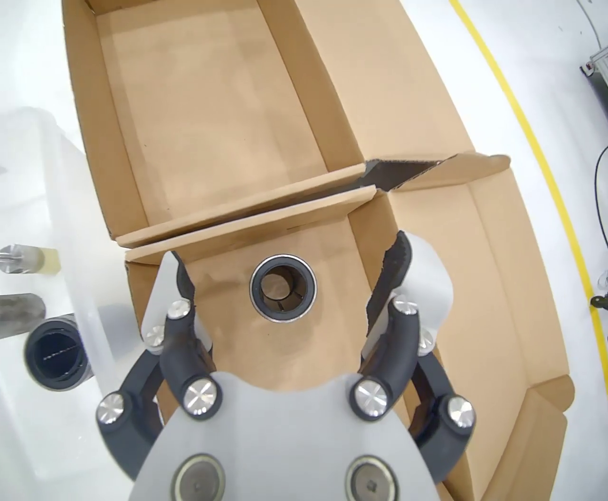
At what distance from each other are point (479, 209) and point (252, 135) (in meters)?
0.323

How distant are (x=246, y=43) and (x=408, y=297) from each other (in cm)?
34.0

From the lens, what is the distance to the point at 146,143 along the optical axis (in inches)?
9.38

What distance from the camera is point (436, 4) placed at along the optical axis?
1.213m

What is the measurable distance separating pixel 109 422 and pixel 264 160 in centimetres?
24.0

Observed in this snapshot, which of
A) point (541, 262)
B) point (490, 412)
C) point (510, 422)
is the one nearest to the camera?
point (490, 412)

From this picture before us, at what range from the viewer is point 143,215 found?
0.732 feet

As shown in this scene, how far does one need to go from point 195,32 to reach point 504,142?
1.547 meters

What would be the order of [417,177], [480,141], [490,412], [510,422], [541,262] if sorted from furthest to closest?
[480,141] > [541,262] > [510,422] > [490,412] > [417,177]

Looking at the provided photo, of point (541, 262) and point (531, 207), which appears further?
point (531, 207)

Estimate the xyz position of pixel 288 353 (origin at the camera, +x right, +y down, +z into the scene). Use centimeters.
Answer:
(-0.9, 11.5, 23.3)

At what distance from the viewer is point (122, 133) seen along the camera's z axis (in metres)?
0.235

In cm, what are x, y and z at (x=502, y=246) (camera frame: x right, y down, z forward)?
(28.9, 0.7, 30.3)

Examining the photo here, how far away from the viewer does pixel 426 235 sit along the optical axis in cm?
21.8

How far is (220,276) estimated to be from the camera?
0.767 feet

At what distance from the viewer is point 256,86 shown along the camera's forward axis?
0.263m

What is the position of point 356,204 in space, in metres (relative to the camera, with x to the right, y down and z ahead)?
(0.056, -0.035, 0.212)

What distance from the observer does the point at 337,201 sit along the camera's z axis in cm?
19.3

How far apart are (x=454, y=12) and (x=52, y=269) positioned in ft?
7.020

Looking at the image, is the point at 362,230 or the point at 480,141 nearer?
the point at 362,230

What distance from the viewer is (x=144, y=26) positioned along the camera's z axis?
253mm

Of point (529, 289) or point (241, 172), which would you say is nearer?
point (241, 172)

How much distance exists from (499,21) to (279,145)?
2247 mm
